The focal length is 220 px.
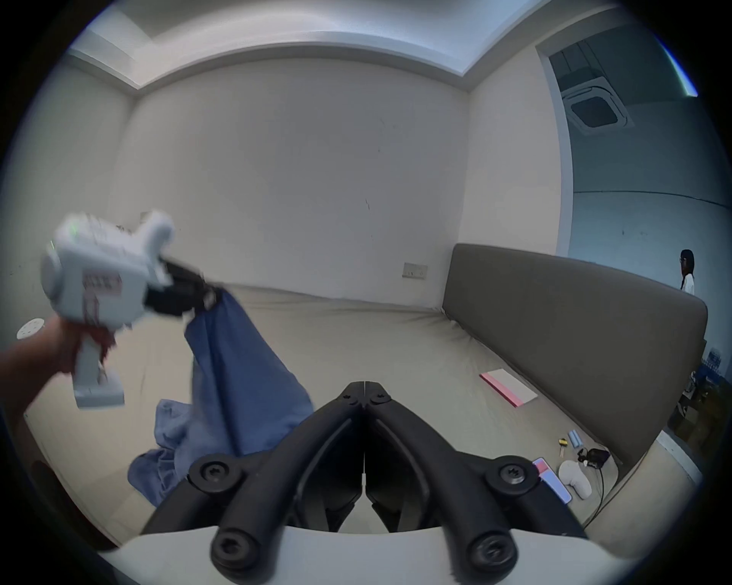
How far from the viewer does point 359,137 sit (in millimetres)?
1199

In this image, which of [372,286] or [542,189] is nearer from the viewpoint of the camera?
[542,189]

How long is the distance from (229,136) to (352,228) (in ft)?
3.774

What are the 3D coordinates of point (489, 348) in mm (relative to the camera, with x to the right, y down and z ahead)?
(618, 280, 949)

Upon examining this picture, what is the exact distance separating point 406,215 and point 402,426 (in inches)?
56.88

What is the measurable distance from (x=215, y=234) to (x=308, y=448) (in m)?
1.619

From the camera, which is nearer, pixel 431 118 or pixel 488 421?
pixel 488 421

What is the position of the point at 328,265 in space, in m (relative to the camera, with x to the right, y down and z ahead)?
(-0.249, -0.180, 1.390)

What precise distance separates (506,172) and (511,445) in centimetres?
127.7

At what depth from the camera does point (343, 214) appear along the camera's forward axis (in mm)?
1321

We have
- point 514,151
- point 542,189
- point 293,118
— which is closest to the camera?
point 542,189

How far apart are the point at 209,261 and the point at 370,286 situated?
3.851 ft

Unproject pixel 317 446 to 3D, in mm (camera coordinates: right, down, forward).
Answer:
(-17, 52, 60)

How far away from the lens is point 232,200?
119.0cm

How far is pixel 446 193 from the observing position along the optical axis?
1.363 meters

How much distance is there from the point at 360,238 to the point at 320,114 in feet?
3.051

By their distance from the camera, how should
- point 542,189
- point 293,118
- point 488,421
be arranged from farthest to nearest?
point 293,118 > point 542,189 > point 488,421

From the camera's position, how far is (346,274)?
142.0 centimetres

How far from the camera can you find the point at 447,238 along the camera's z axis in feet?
4.739

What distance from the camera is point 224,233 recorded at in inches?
48.75

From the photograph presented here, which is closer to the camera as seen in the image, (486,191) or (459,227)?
(486,191)

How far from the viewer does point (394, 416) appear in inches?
3.01

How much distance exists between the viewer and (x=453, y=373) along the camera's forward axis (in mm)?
726
